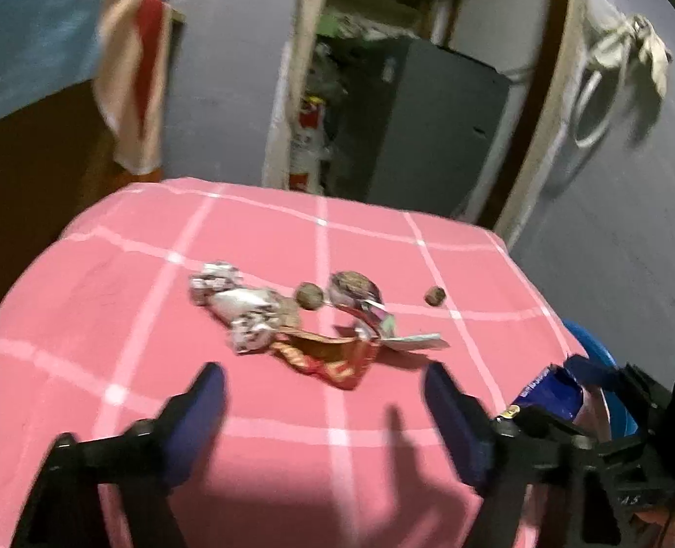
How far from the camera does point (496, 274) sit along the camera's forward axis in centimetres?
28.1

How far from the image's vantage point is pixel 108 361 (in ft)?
0.360

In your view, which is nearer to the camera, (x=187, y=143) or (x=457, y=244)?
(x=457, y=244)

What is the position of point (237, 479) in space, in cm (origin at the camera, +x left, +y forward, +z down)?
(3.9, 9.5, 8.2)

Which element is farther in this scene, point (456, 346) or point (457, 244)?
point (457, 244)

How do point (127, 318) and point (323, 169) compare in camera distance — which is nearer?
point (127, 318)

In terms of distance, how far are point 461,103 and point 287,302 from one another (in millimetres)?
1087

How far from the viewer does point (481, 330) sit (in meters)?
0.218

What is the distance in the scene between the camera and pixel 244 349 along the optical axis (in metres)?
0.147

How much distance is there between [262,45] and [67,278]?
52.8 centimetres

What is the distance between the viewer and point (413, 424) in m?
0.138

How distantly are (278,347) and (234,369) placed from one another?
0.086 ft

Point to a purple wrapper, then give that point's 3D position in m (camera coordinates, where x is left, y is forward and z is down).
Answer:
(354,290), at (-0.011, 0.200, 0.011)

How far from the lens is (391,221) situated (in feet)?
1.084

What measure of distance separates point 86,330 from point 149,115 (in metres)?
0.373

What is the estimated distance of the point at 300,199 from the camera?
1.008 feet

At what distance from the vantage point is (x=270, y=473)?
101 millimetres

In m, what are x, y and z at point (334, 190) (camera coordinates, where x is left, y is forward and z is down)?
(0.012, 1.419, -0.407)
